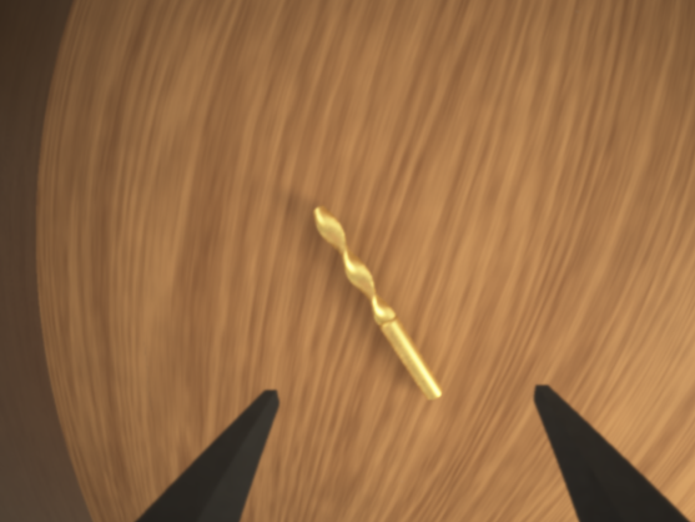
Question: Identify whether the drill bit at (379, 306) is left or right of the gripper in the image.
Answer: Left.

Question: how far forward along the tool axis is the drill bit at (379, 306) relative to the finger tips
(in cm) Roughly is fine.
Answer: 8 centimetres.

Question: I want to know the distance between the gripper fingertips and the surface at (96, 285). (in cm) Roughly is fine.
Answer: 19 centimetres.

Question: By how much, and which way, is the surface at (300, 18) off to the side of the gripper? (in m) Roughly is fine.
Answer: 0.05 metres to the left.

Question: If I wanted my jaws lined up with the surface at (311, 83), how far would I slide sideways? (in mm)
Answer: 40 millimetres to the left.

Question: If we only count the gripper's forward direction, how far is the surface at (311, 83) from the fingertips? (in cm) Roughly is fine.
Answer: 8 centimetres.

